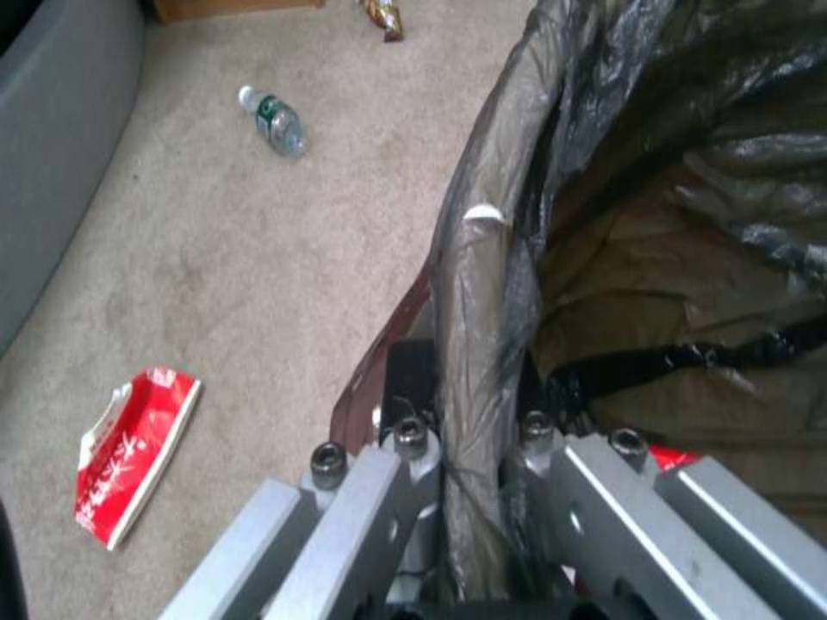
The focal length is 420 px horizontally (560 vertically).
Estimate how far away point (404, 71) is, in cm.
82.9
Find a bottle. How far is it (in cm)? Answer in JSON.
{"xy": [275, 121], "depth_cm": 70.7}
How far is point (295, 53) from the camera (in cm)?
88.3
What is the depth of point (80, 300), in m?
0.630
